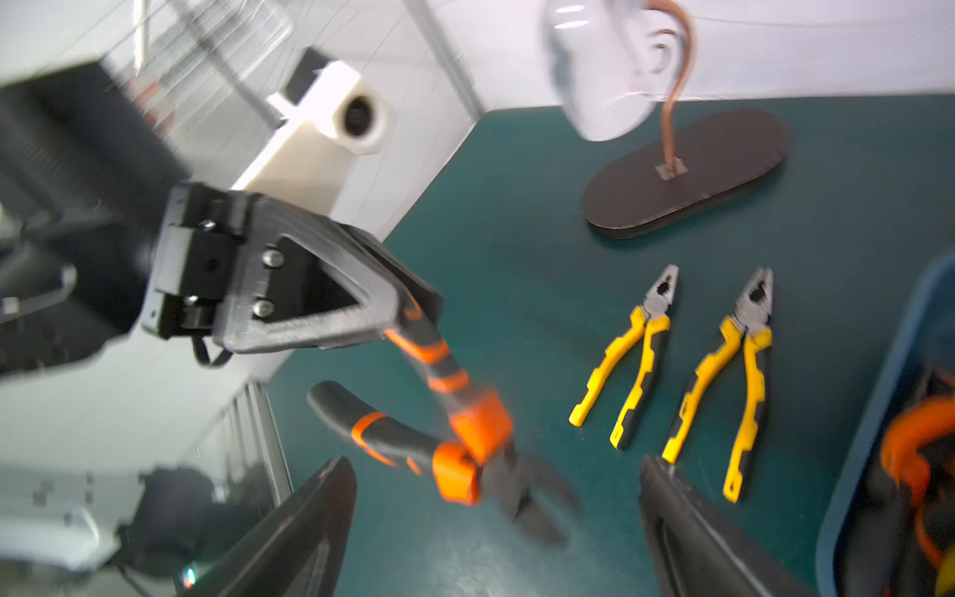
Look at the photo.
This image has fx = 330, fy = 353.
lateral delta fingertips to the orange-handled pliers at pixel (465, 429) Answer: About 9 mm left.
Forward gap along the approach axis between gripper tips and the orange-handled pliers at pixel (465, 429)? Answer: That'd be 26 mm.
